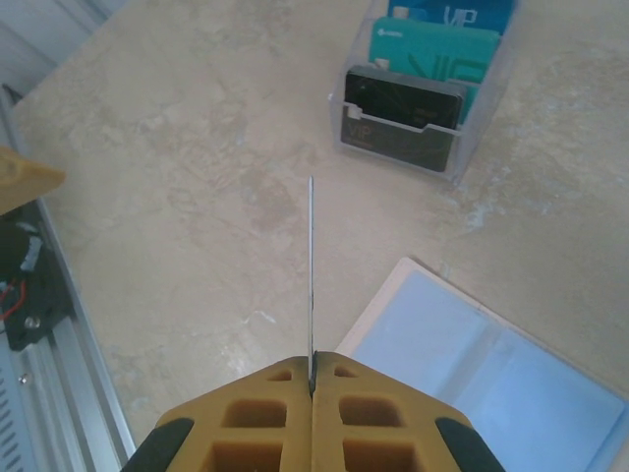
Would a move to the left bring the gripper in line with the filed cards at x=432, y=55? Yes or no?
No
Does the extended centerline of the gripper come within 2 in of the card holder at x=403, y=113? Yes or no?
No
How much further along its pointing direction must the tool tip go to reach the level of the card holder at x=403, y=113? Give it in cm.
21.0 cm
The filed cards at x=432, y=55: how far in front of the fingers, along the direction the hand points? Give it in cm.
22.2 cm
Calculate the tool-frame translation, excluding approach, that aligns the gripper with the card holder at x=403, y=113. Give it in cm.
6.0 cm right, then 2.6 cm up
